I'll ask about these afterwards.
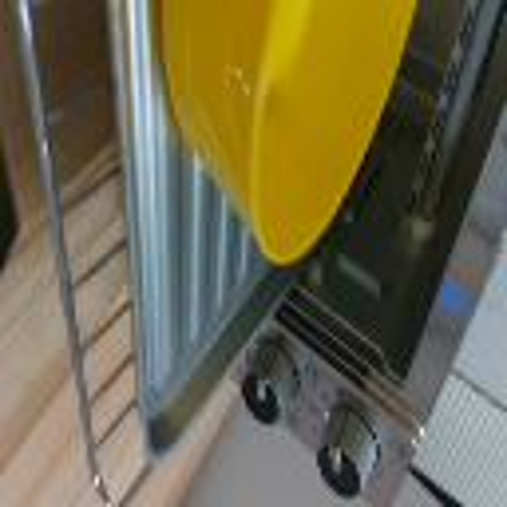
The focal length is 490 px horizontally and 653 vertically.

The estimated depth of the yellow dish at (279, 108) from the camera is 23 cm.
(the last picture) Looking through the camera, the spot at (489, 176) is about 22 cm away.
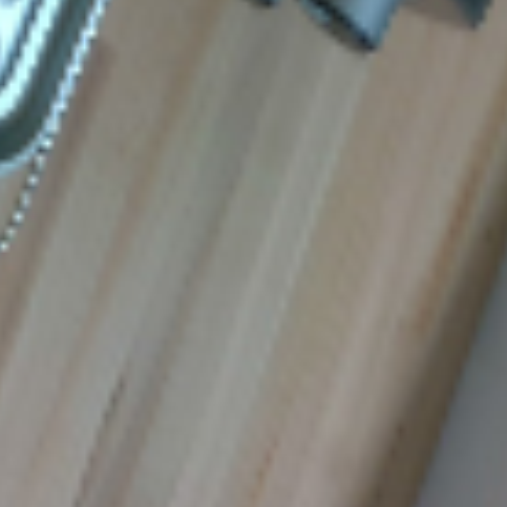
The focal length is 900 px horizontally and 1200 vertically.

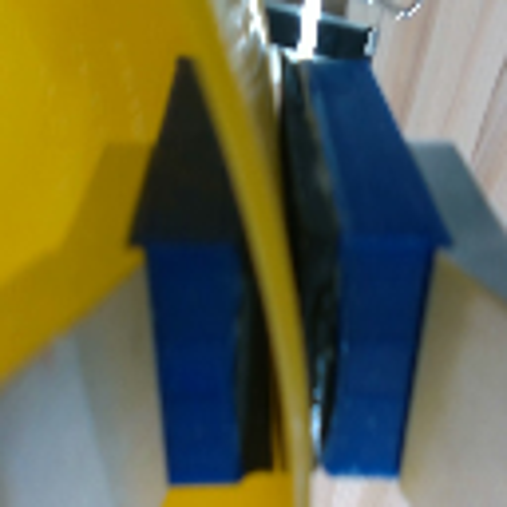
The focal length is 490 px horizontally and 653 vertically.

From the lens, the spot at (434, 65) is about 37 cm away.
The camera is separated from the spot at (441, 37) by 37 cm.
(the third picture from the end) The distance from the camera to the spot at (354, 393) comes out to 31 cm.
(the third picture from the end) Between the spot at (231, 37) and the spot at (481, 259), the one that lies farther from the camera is the spot at (481, 259).
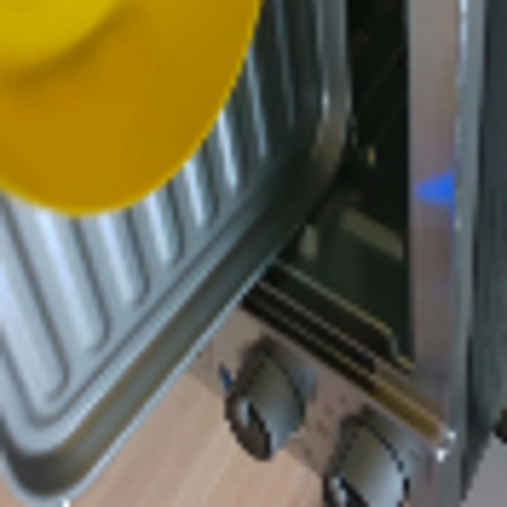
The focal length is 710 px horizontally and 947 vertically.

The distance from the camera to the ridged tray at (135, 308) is 29 cm.
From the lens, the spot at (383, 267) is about 33 cm away.
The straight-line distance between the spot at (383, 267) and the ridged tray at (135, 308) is 11 cm.
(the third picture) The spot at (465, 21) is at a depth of 36 cm.
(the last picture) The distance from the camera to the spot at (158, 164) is 23 cm.
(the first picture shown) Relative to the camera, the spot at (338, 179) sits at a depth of 22 cm.
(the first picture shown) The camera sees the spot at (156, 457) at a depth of 23 cm.
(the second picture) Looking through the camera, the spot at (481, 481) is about 63 cm away.
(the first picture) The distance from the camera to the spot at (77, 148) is 27 cm.
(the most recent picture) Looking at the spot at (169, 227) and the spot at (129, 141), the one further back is the spot at (169, 227).
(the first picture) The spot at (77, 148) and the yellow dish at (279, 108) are 11 cm apart.
